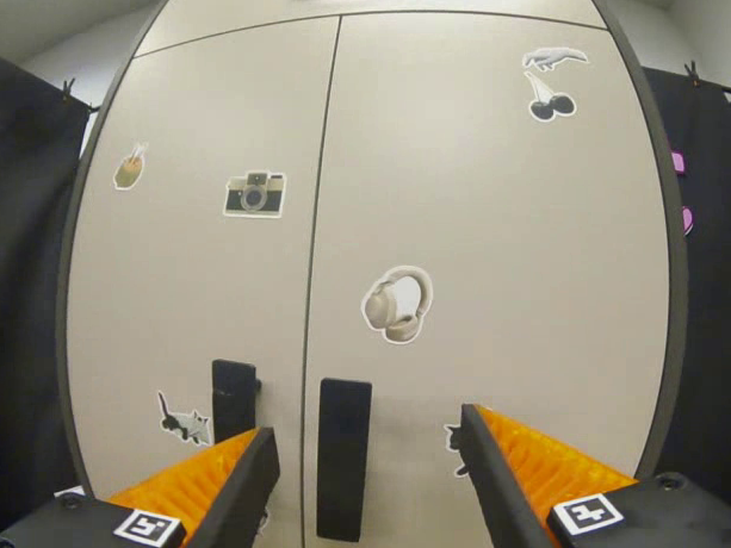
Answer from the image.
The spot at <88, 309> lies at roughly 27.5cm from the camera.
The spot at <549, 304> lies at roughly 22.9cm from the camera.
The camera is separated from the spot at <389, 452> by 23.2cm.
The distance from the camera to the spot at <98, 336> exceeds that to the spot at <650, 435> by 7.1cm.
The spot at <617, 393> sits 21.1cm from the camera.
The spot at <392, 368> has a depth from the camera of 23.9cm.
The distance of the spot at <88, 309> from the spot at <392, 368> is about 26.8cm.
